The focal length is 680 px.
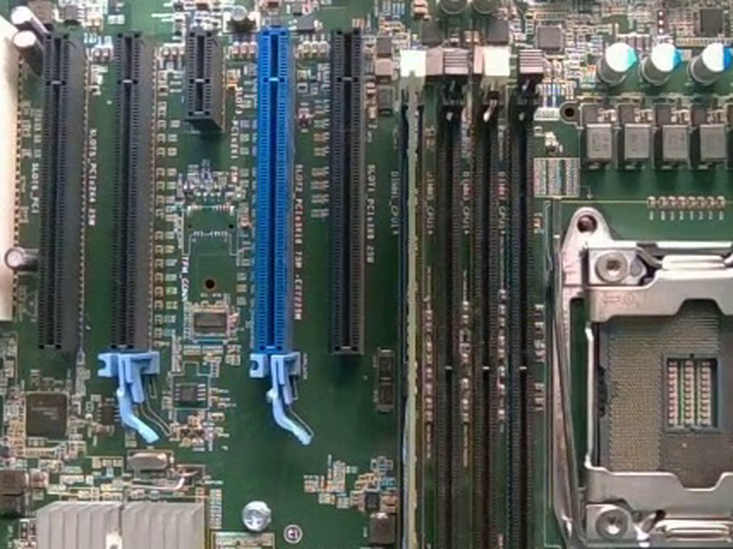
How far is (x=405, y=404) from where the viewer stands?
0.613 ft

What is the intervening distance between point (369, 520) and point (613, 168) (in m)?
0.121

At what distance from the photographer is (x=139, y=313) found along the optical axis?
19.2 centimetres

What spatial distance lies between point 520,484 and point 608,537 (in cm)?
2.7

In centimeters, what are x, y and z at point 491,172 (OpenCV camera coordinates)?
(3.5, -2.9, 19.2)

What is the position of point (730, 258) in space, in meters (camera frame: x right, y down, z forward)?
(0.101, -0.005, 0.186)

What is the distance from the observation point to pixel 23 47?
193 mm

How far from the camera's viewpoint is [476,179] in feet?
0.633

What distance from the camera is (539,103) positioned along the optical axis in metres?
0.187

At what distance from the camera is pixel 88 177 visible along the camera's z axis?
20.0cm

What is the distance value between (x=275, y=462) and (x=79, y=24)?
0.141m

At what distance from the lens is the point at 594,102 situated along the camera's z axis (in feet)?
0.640

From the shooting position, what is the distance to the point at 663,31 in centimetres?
19.6

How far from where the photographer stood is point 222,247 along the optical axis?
0.197 m

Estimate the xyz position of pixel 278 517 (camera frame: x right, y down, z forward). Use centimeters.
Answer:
(-2.5, 6.9, 18.8)

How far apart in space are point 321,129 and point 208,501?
0.112m

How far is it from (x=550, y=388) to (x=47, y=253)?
0.477 feet

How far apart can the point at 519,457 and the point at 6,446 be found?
147 millimetres
